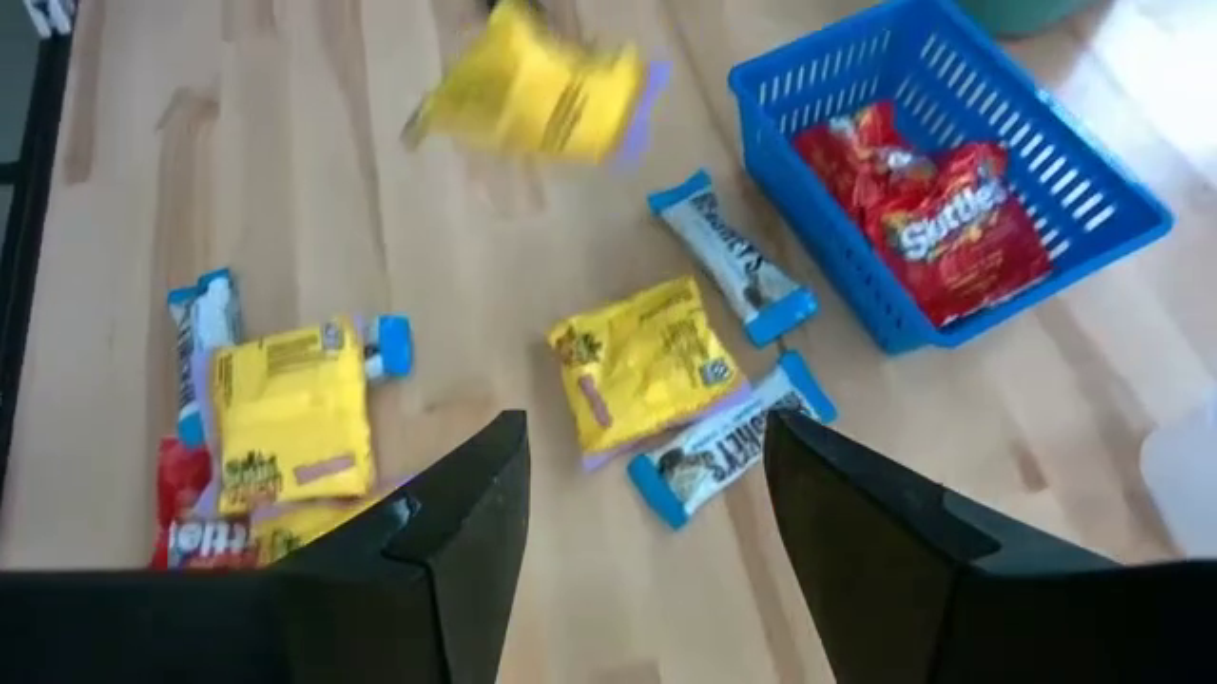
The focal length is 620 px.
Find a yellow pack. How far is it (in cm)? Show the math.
Location: (289, 386)
Opposite edges: (281, 335), (298, 499)
Size in pixels = √((298 − 281)² + (499 − 335)²) = 165 px
Physical size ≈ 7.1 cm
Distance = focal length × physical size / size in pixels = 620 × 7.1 / 165 = 26.7 cm
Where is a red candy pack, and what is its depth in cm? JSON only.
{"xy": [944, 221], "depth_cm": 26.3}
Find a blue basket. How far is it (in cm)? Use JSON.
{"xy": [906, 54], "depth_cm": 30.6}
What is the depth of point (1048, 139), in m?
0.262
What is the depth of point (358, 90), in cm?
36.3
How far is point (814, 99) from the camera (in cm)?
30.8
